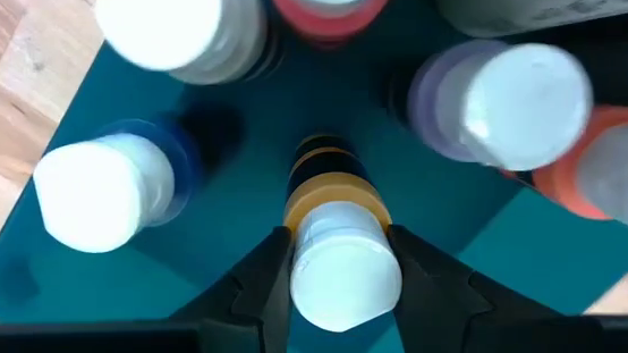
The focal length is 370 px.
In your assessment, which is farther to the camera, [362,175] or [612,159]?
[362,175]

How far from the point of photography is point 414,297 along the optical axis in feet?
0.267

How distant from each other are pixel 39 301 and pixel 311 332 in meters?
0.137

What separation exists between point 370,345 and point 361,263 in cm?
15.7

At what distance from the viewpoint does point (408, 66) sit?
0.173 m

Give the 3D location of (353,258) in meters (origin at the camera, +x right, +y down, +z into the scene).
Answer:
(0.009, 0.018, 0.083)

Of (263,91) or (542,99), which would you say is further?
(263,91)

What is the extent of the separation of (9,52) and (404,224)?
215 mm

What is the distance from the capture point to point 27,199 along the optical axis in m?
0.128

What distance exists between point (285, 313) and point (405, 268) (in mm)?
30

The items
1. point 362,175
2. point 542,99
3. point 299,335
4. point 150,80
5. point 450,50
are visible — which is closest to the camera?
point 542,99

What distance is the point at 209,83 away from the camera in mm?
105

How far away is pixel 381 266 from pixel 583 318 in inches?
1.85

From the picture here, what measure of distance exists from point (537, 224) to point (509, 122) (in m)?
0.113

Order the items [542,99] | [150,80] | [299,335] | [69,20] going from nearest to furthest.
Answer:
[542,99], [150,80], [69,20], [299,335]

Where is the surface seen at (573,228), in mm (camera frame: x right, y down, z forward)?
(107, 21, 151)

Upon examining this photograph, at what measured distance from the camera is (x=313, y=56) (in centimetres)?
17.4

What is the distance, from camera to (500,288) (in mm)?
68

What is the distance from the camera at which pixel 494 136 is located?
8.0 centimetres

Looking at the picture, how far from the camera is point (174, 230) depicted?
200 millimetres

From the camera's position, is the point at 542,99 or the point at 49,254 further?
the point at 49,254

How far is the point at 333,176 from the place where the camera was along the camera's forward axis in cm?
11.4

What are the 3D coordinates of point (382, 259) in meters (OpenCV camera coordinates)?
(0.015, 0.019, 0.083)
